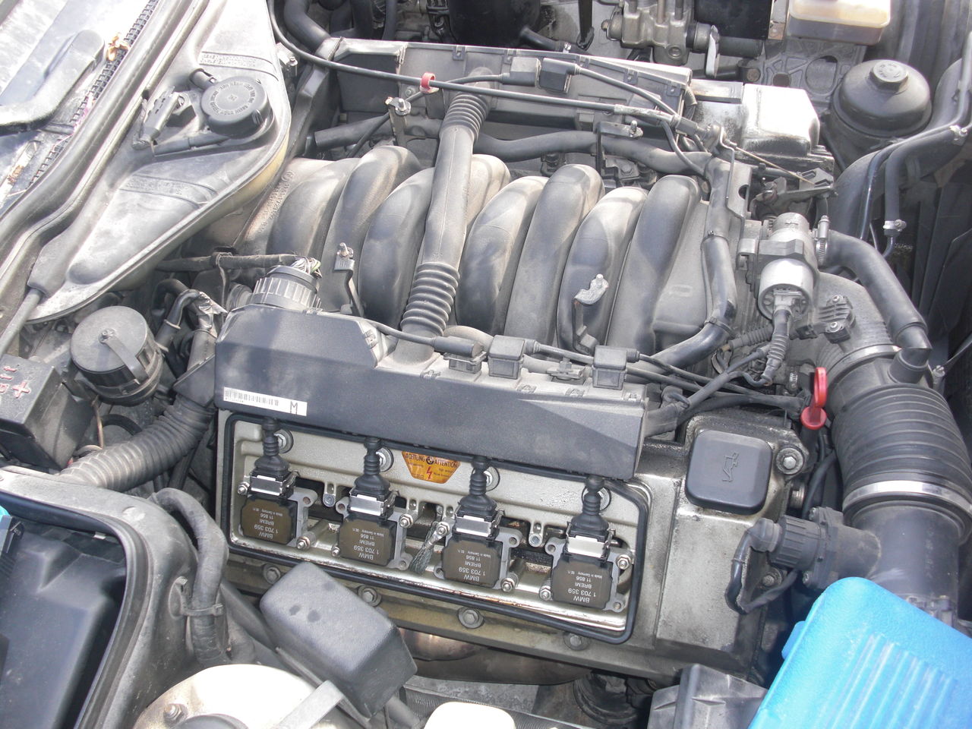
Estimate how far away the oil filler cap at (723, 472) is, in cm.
81.0
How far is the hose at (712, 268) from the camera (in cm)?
93.6
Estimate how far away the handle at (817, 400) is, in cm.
82.3
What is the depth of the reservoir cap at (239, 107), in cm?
99.0
